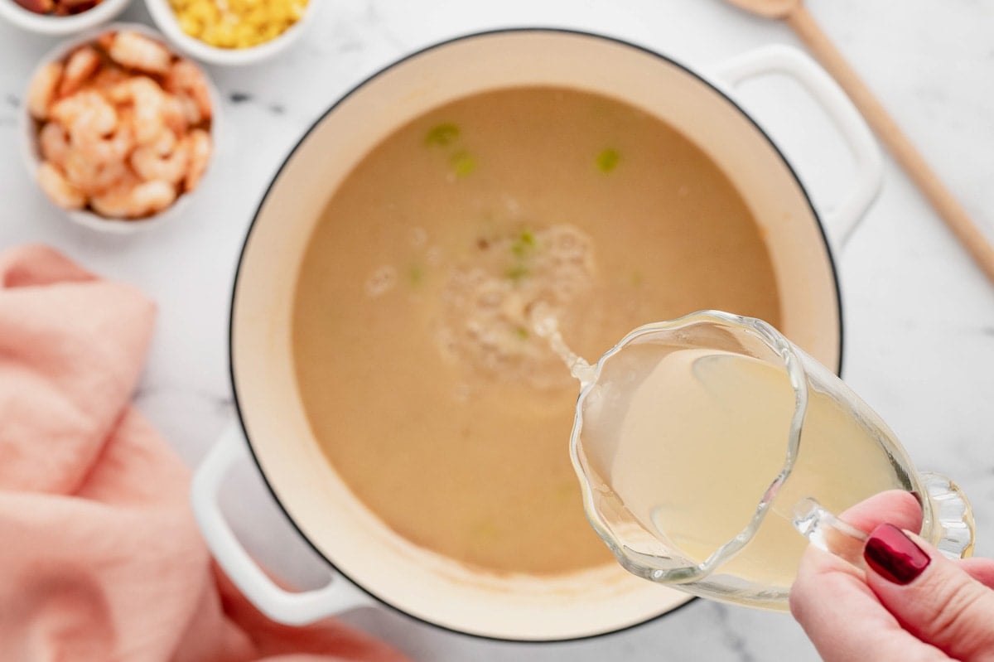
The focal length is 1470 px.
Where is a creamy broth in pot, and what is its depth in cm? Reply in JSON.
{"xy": [472, 294], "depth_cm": 68.0}
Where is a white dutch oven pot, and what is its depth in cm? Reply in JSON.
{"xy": [287, 244], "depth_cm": 66.6}
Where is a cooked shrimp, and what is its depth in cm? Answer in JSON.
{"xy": [134, 199], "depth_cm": 64.0}
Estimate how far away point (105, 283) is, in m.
0.661
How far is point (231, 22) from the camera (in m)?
0.649
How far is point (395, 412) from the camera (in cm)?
68.6
